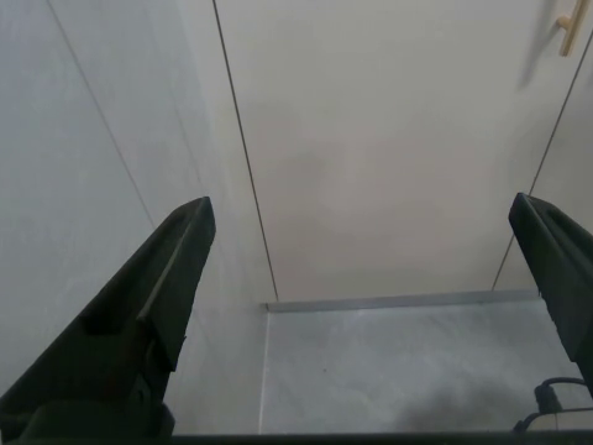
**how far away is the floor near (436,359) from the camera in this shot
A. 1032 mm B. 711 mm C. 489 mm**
B

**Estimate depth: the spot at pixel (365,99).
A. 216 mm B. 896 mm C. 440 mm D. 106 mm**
C

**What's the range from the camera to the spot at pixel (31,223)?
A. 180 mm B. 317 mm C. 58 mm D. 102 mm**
A

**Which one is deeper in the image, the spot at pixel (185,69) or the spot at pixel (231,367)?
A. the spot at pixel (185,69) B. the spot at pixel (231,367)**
B

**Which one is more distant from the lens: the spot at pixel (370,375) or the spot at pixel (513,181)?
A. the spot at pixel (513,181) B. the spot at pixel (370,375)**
B

